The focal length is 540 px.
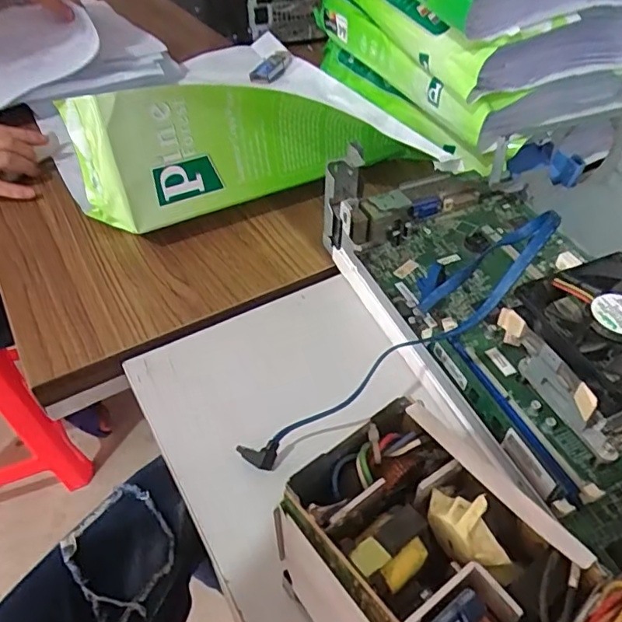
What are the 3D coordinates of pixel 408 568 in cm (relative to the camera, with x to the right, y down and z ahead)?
(3.8, 10.0, 21.1)

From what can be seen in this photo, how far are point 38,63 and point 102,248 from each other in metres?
0.423

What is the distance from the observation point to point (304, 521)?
21.4 centimetres

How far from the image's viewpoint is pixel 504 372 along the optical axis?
0.395 meters

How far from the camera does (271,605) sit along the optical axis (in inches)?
11.32

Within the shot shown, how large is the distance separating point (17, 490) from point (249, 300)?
973 millimetres

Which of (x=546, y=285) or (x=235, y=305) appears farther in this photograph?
(x=235, y=305)

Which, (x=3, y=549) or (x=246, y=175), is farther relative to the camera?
(x=3, y=549)

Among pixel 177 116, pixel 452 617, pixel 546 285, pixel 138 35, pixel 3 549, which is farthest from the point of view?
pixel 3 549

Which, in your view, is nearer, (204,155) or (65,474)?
(204,155)

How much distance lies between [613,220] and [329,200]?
1.073 feet

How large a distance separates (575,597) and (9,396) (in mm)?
974

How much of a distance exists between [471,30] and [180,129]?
0.270 m

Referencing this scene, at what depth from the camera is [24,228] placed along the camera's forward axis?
529mm

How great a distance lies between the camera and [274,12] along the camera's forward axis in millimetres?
976

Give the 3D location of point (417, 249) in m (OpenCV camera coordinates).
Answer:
(0.097, -0.056, 0.495)

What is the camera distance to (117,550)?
513mm

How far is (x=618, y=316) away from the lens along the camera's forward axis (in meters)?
0.335

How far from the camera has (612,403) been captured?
31.2 cm

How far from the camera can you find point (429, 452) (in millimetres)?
239

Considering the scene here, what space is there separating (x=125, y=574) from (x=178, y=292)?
269 mm

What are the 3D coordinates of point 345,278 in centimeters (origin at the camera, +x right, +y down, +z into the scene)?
(3.0, -2.8, 47.0)

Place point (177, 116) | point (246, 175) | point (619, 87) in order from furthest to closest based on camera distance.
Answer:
point (619, 87) > point (246, 175) > point (177, 116)
